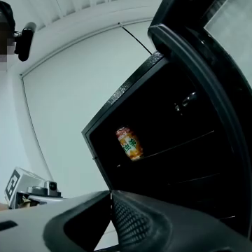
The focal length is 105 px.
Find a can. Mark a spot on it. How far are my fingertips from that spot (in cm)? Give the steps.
Where the fingertips would meet: at (107, 184), depth ≈ 10.7 cm
Can: at (129, 143), depth ≈ 32.2 cm
Ahead = object depth - fingertip depth = 32.2 - 10.7 = 21.5 cm
Right of the fingertips ≈ 5.6 cm
Down from the fingertips ≈ -2.7 cm
Straight-line distance = √(ahead² + right² + down²) = √(21.5² + 5.6² + (-2.7)²) = 22.4 cm
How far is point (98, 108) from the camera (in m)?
1.03
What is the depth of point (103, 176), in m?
0.34
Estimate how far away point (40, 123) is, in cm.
105.8
